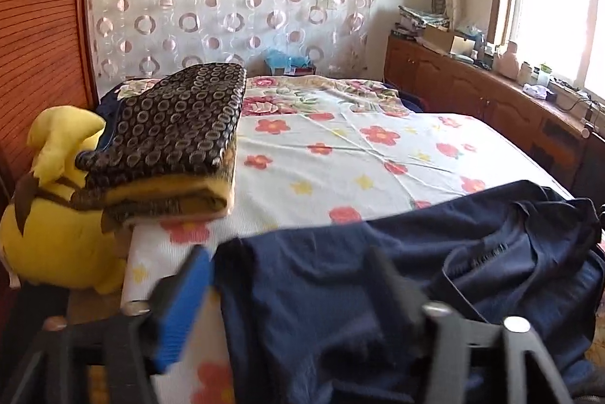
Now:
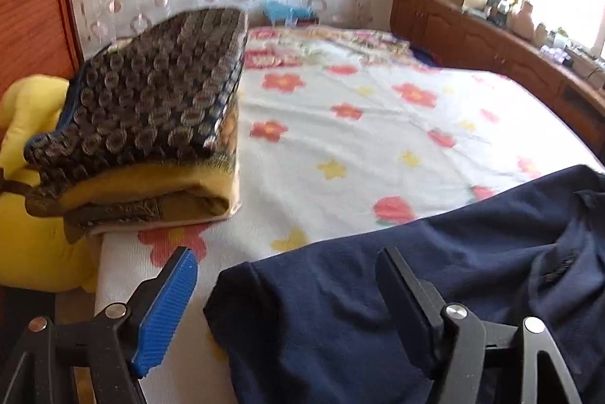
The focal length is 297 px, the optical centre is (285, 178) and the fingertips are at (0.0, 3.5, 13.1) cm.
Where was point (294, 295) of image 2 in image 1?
[265, 256]
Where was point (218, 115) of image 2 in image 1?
[222, 145]
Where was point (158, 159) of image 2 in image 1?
[180, 172]
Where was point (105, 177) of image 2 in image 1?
[140, 183]
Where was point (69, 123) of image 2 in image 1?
[109, 145]
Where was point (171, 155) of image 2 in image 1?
[189, 169]
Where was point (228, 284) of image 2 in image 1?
[223, 250]
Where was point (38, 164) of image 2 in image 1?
[87, 171]
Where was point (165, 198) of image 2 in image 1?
[183, 198]
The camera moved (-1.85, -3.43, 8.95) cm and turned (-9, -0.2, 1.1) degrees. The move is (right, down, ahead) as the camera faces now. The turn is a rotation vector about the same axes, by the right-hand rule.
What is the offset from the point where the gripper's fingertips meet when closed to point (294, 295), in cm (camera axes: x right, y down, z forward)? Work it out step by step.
In image 1: (265, 256)
Lens distortion: small
Without the rotation = (265, 256) rotated by (9, 0.2, -1.1) degrees = (268, 208)
Shift in y = 208 - 295 = -87 px
Pixels from centre = 208 - 178 = 30 px
Depth = (focal length × move down - pixels from centre × move ahead) / shift = (297 × (-3.43) - 30 × 8.95) / (-87) = (-1018.71 - 268.5) / (-87) = -1287.21 / (-87) = 14.8 cm
Right of the camera ≈ 0.5 cm
Down from the camera ≈ 6.1 cm
From the fingertips = (right, down, depth) - fingertips = (0.5, 6.1, 14.8) - (0.0, 3.5, 13.1) = (0.5, 2.6, 1.7) cm
Would closing now pinch that exact spot? no
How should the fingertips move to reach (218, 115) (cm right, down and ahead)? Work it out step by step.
In image 1: (222, 145)
Lens distortion: small
Without the rotation = (222, 145) rotated by (9, 0.2, -1.1) degrees = (220, 98)
Shift in y = 98 - 115 = -17 px
Pixels from centre = 98 - 178 = -80 px
Depth = (focal length × move down - pixels from centre × move ahead) / shift = (297 × (-3.43) - (-80) × 8.95) / (-17) = (-1018.71 - (-716)) / (-17) = -302.71 / (-17) = 17.8 cm
Right of the camera ≈ -4.2 cm
Down from the camera ≈ -3.9 cm
From the fingertips = (right, down, depth) - fingertips = (-4.2, -3.9, 17.8) - (0.0, 3.5, 13.1) = (-4.2, -7.4, 4.7) cm
Would closing now pinch that exact spot? no
